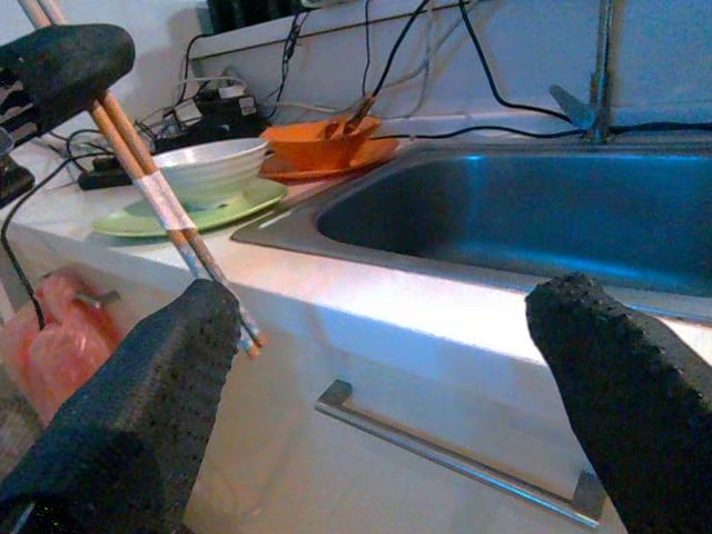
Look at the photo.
Operator: Say the depth of the spot at pixel [213, 235]. I need it in centimeters.
Robot: 47.9cm
Operator: is the spot at pixel [334, 304] more distant from the lens than the spot at pixel [181, 243]
Robot: yes
Operator: Distance of the spot at pixel [11, 355] from the lens (centimeters)?
Robot: 66.5cm
Operator: Can you tell how far the spot at pixel [661, 396] is from the camera (centimeters)?
Robot: 6.4cm
Operator: Would you say the spot at pixel [641, 397] lies more than 10cm from where the camera is?
Robot: no
Operator: What's the distance to the spot at pixel [434, 257] from the camera position (centimeters)?
Robot: 68.8cm
Operator: Length of the straight line joining the spot at pixel [181, 243] and the spot at pixel [11, 355] (centimeters)?
Robot: 62.1cm
